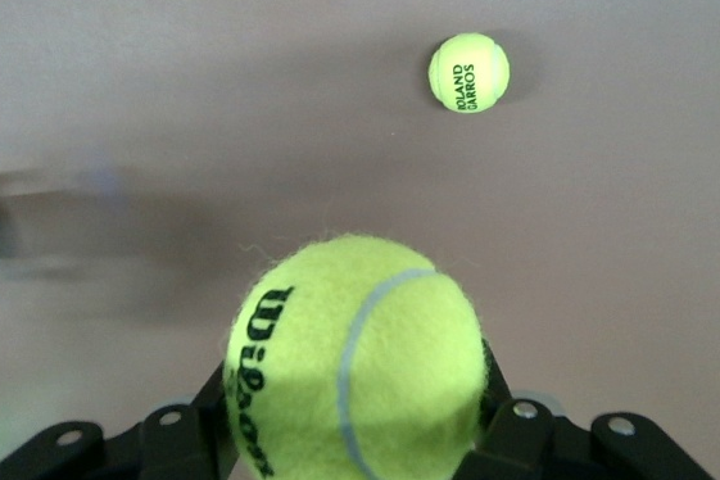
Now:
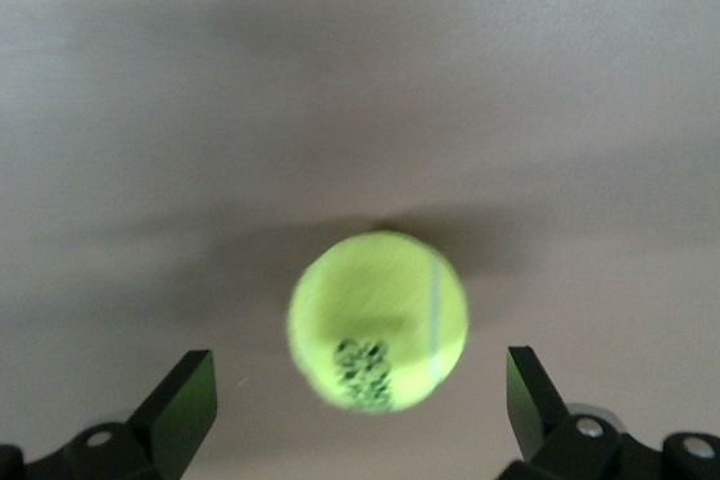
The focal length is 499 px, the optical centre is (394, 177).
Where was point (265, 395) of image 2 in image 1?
[407, 137]
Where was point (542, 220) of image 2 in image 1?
[550, 32]
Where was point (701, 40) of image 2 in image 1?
out of view
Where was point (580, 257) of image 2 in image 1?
[570, 53]
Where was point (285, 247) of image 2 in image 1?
[425, 49]
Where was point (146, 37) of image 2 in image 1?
out of view
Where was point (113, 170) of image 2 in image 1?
[350, 9]
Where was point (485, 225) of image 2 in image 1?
[523, 36]
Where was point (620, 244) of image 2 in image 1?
[590, 46]
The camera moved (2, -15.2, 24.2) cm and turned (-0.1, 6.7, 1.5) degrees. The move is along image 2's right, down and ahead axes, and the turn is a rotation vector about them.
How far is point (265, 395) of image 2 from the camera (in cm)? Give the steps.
In image 1: (407, 137)
Lens distortion: small
Without the rotation = (407, 137) rotated by (0.1, -6.7, -1.5) degrees = (347, 136)
Parallax in y = 136 - 395 = -259 px
Pixels from centre = 136 - 177 = -41 px
Depth = (focal length * move down - pixels from centre * move ahead) / parallax = (499 * (-15.2) - (-41) * 24.2) / (-259) = (-7584.8 - (-992.2)) / (-259) = -6592.6 / (-259) = 25.5 cm
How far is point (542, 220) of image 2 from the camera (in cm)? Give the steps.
In image 1: (550, 32)
Lens distortion: small
Without the rotation = (550, 32) rotated by (0.1, -6.7, -1.5) degrees = (484, 32)
Parallax in y = 32 - 220 = -188 px
Pixels from centre = 32 - 177 = -145 px
Depth = (focal length * move down - pixels from centre * move ahead) / parallax = (499 * (-15.2) - (-145) * 24.2) / (-188) = (-7584.8 - (-3509)) / (-188) = -4075.8 / (-188) = 21.7 cm
